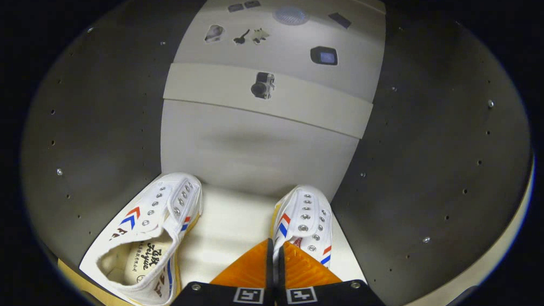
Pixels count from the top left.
How far is it from the small stickers seen at (262, 85) over to the back panel seen at (277, 48)? No need to be exact.
Answer: I'd say 8cm.
I want to know how far the small stickers seen at (262, 85) is from the camera. No need to be exact.
Answer: Maybe 25cm.
Between the back panel seen at (277, 48) and point (183, 157), which is at greater depth?
Answer: Point (183, 157).
Which has more distance from the camera: point (350, 185) or point (281, 255)?
Answer: Probably point (350, 185).
the depth at point (301, 152)? No need to be exact.
Answer: 29cm from the camera.
Where along the depth axis is point (276, 161), counting from the camera? No need to be exact.
Answer: 29cm.
So how far away from us is point (267, 232) in this picture? No need to be exact.
Answer: Approximately 22cm.
Is the separation between point (341, 179) and the camera under 20cm? Answer yes or no.
Answer: no
